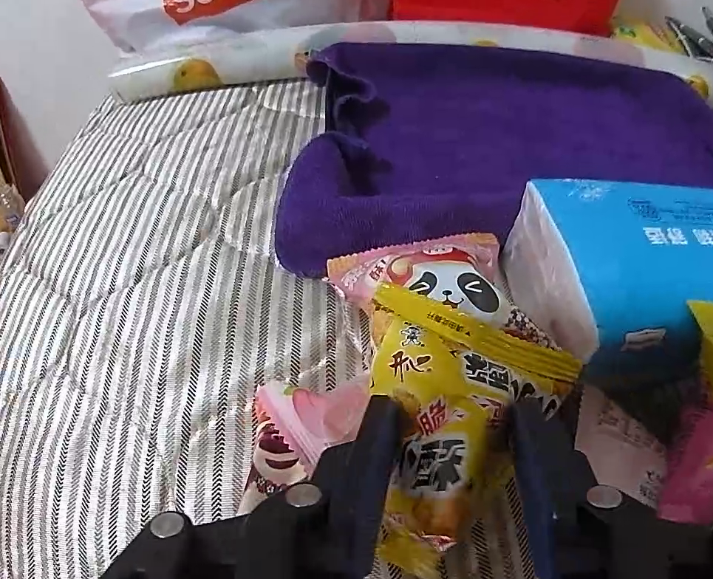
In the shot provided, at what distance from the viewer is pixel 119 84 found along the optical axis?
1.109 ft

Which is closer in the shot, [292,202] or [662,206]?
[662,206]

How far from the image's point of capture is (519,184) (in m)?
0.258

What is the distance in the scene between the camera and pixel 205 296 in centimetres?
21.9

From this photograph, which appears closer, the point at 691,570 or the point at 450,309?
the point at 691,570

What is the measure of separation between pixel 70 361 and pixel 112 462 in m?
0.064

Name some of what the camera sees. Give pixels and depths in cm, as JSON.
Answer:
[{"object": "panda packet", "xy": [445, 278], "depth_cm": 14.9}, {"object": "pink packet", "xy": [304, 420], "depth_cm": 14.3}]

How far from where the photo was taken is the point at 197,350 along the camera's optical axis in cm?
20.0

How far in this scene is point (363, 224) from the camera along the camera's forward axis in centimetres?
20.3

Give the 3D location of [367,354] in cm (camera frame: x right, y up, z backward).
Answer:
(0.5, -2.8, -19.7)

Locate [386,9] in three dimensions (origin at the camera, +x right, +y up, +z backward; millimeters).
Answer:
(19, 306, -433)

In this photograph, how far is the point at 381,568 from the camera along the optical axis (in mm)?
138

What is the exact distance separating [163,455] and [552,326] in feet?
0.551

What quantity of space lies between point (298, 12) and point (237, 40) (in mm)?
56

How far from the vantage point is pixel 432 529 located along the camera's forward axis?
0.112m

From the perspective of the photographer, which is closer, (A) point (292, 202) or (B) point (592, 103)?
(A) point (292, 202)

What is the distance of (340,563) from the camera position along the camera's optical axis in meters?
0.068

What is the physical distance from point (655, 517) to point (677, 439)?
0.324 feet
